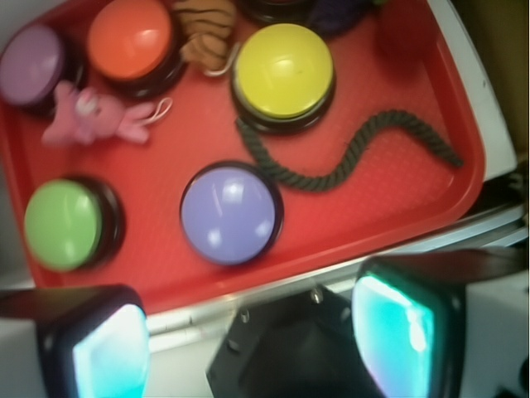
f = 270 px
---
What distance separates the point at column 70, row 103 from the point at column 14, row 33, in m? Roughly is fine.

0.15

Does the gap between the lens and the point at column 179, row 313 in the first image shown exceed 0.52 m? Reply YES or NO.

NO

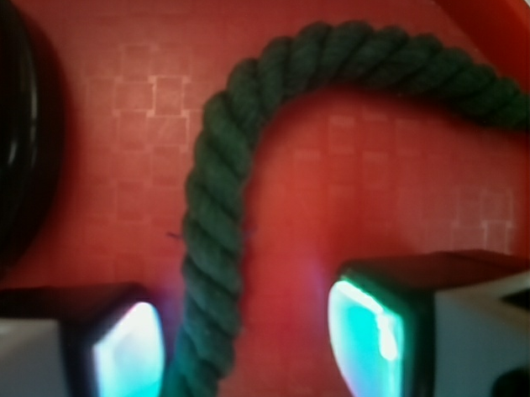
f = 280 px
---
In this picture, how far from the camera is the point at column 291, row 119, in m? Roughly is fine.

0.07

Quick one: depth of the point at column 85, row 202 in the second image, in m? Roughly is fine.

0.06

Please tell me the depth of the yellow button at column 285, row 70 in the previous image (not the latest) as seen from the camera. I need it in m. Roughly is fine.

0.20

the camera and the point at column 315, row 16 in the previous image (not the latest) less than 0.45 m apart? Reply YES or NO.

YES

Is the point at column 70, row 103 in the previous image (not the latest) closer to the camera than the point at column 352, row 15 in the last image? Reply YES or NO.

NO

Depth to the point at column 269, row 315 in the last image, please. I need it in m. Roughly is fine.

0.06

